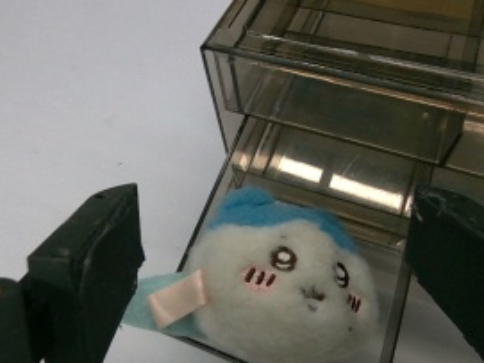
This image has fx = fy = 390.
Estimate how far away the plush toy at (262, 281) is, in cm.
11.8
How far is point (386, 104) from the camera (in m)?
0.113
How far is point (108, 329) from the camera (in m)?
0.074
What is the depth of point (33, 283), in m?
0.065
